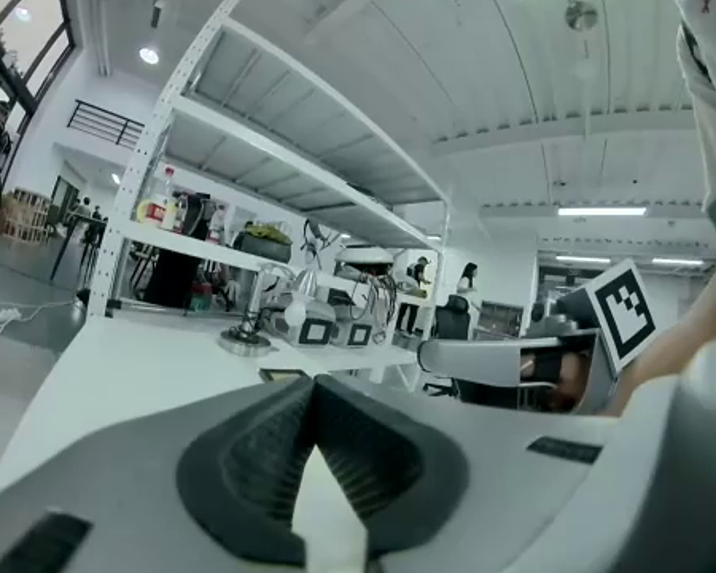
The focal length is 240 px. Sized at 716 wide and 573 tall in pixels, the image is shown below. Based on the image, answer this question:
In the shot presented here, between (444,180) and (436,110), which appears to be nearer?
(436,110)

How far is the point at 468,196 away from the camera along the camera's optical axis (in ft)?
12.44

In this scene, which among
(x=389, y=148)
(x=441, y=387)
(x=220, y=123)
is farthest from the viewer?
(x=441, y=387)

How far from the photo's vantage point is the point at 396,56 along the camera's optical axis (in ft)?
4.87

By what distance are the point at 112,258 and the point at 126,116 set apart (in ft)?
21.42

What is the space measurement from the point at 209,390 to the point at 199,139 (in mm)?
906

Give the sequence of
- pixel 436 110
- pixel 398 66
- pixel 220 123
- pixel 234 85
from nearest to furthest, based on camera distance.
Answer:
pixel 220 123
pixel 234 85
pixel 398 66
pixel 436 110

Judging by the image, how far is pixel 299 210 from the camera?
1520mm

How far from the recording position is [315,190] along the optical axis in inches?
44.21

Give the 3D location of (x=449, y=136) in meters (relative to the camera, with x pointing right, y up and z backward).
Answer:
(1.131, 1.698, -2.460)

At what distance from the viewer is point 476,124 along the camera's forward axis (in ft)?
7.15

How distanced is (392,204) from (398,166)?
0.74 m

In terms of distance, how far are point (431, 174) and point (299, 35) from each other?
226.5cm

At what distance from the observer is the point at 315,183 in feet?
3.40

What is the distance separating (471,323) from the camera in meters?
5.23

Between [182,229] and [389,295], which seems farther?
[389,295]

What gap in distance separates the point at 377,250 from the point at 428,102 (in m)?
1.81

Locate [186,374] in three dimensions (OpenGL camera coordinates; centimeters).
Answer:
(-32.0, -18.3, -38.4)

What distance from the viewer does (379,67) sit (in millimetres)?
1621

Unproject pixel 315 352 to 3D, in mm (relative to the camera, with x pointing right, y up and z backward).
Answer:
(-209, -343, -1215)

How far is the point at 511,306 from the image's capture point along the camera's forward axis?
4768 millimetres

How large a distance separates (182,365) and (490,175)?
3.96 meters

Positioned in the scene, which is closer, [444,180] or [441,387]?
[441,387]
